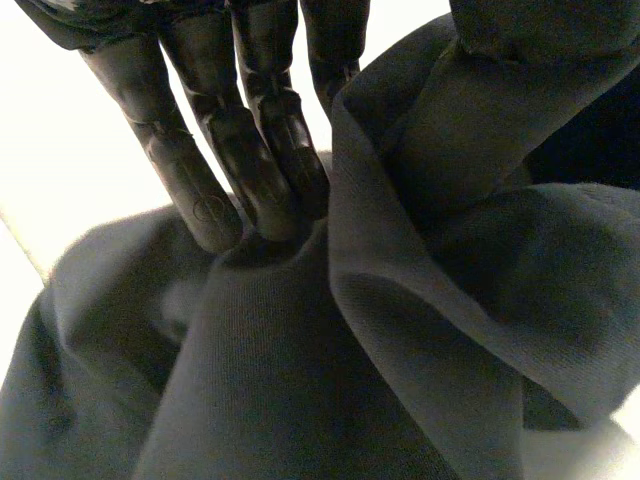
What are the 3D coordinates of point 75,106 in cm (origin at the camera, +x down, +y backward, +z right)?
(-22.3, -63.4, -40.0)

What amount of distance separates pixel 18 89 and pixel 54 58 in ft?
0.252

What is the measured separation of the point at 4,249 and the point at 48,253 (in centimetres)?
6.1

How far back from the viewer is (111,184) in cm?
67.0

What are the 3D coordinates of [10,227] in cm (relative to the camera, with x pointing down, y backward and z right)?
(-2.7, -67.1, -53.6)

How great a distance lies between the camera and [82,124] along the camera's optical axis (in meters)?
0.642

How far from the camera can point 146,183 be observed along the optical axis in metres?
0.676

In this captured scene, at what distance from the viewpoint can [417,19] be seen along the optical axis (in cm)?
66.2

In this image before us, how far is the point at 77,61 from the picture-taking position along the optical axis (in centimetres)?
61.8

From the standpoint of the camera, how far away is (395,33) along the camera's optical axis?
2.179ft

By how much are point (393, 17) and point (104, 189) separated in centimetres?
57.2

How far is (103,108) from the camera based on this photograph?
2.098 ft

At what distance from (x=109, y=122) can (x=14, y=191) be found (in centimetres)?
20.2

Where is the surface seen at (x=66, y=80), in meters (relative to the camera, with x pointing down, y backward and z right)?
(-0.261, -0.623, -0.408)

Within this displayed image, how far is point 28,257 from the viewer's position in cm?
68.7

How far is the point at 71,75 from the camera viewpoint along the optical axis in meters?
0.623

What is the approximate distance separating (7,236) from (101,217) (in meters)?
0.159

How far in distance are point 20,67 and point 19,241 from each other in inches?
11.28
